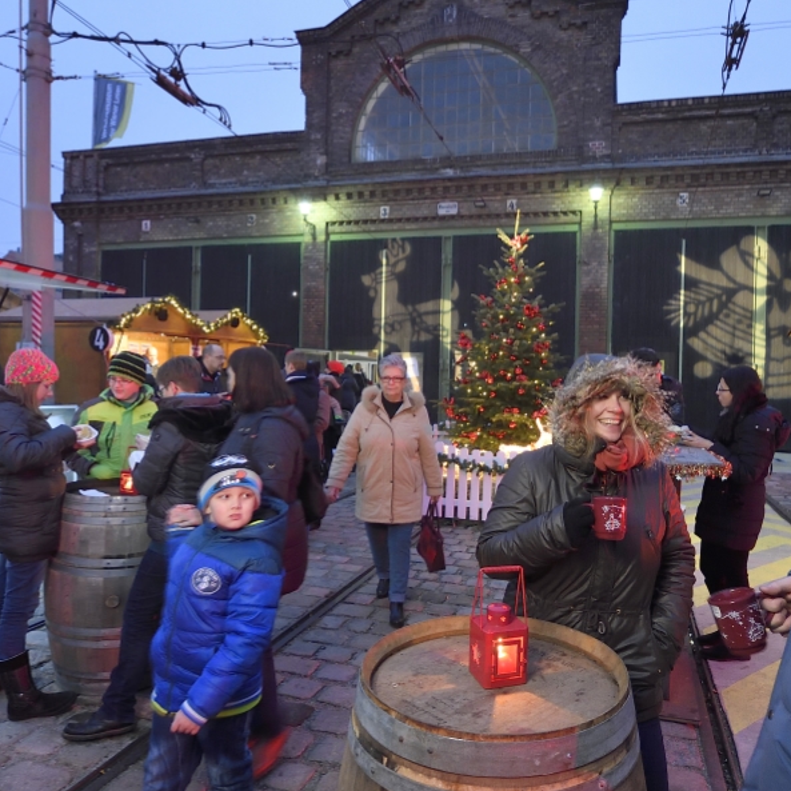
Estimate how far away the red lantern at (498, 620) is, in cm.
194.3
